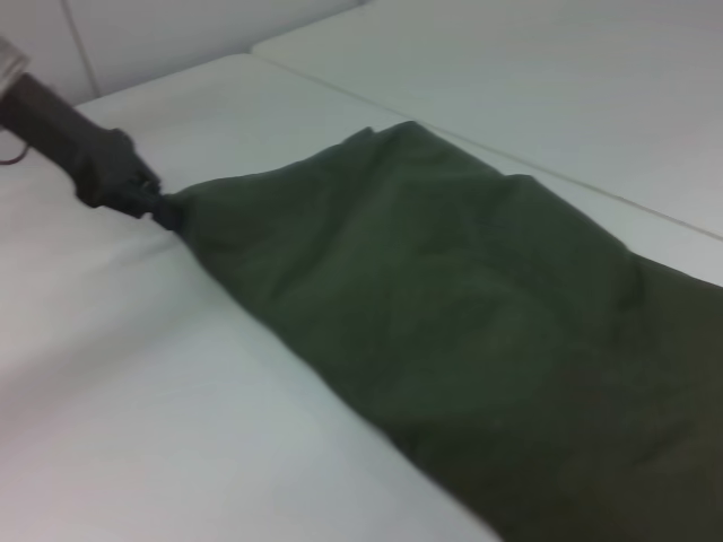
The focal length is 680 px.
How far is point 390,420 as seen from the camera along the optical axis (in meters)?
0.364

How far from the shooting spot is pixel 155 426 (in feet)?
1.275

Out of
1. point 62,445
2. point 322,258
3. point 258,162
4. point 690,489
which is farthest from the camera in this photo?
point 258,162

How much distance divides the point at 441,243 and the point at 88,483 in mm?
266

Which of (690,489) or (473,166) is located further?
(473,166)

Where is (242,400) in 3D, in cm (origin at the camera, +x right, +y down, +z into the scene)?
(-7.3, 7.4, 39.6)

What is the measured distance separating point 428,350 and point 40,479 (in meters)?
0.223

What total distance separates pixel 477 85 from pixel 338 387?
443 mm

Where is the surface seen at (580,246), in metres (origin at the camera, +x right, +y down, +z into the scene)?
(0.138, -0.017, 0.448)

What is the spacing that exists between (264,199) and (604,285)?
284 mm

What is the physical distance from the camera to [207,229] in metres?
0.539

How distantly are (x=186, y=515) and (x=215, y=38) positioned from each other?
698mm

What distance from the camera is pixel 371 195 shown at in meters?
0.563

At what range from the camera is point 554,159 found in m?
0.572

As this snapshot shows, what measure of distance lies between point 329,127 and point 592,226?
1.028 feet

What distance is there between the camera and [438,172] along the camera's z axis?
0.576 meters

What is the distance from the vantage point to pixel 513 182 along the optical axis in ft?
1.752

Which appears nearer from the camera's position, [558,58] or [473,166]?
[473,166]

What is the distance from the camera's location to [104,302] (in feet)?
1.616

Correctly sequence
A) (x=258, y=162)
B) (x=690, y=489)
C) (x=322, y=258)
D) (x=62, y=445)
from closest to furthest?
(x=690, y=489), (x=62, y=445), (x=322, y=258), (x=258, y=162)

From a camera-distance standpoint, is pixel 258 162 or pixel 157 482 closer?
pixel 157 482

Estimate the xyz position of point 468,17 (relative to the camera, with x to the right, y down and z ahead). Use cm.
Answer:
(13.1, -33.5, 90.4)

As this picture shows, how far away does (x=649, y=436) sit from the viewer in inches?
13.04
